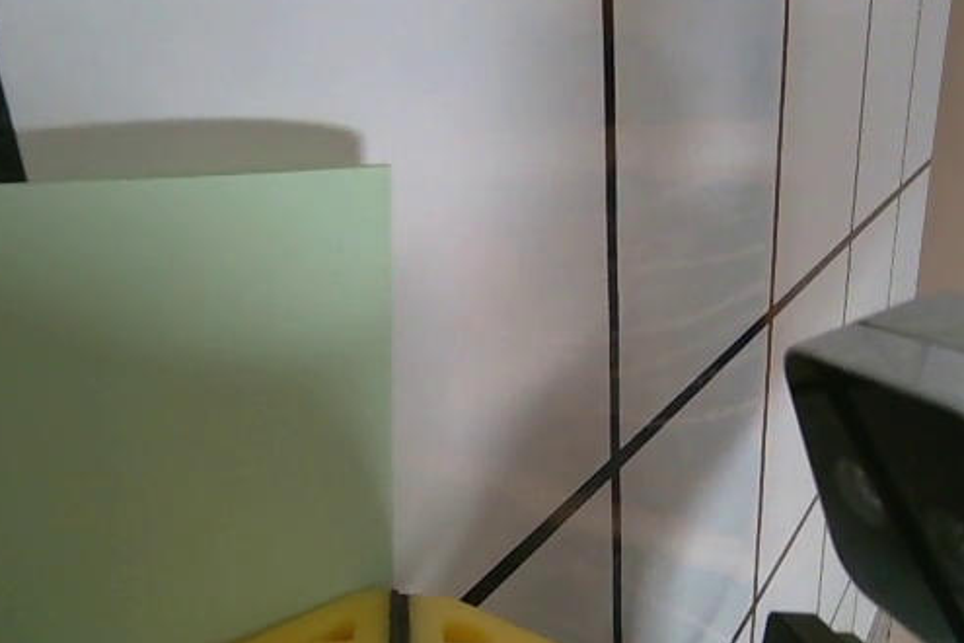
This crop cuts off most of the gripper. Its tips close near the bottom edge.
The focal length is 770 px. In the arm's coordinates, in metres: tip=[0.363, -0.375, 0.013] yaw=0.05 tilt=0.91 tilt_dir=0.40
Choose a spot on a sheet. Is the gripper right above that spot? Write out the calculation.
Sheet: at (82, 466)
Spot straight below the gripper: (366, 617)
Error right in the picture ≈ -0.037 m
Error up in the picture ≈ 0.030 m
Picture right, in the arm's axes = (cos(yaw), sin(yaw)) = (cos(0.05), sin(0.05)) = (0.999, 0.050)
Picture up, in the arm's axes = (-sin(yaw), cos(yaw)) = (-0.050, 0.999)
Move = error right * picture right + error up * picture up = -0.037 * (0.999, 0.050) + 0.030 * (-0.050, 0.999) = (-0.038, 0.028) m
Target = tip + move = (0.363, -0.375) + (-0.038, 0.028) = (0.325, -0.347) m
Distance to move = sqrt((-0.038)^2 + 0.028^2) = 0.047 m
Lined up (within 0.02 m)? 0.047 >= 0.02, so no
